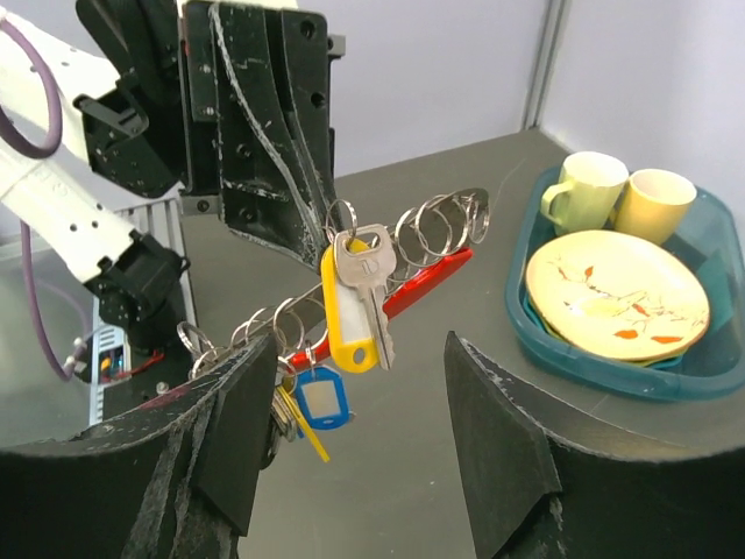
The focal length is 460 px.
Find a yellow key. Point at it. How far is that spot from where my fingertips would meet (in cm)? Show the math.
Where the fingertips would meet: pixel (360, 345), depth ≈ 14.9 cm
Yellow key: pixel (353, 346), depth ≈ 16.1 cm
Forward = object depth − fingertip depth = 16.1 − 14.9 = 1.2 cm
Right of the fingertips ≈ -0.3 cm
Down from the fingertips ≈ 0.2 cm
Total distance = √(forward² + right² + down²) = √(1.2² + (-0.3)² + 0.2²) = 1.3 cm
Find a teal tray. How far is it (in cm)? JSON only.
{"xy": [710, 372], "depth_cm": 46.5}
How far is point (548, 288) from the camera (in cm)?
56.7
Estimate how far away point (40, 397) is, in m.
0.527
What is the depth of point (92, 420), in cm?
50.4
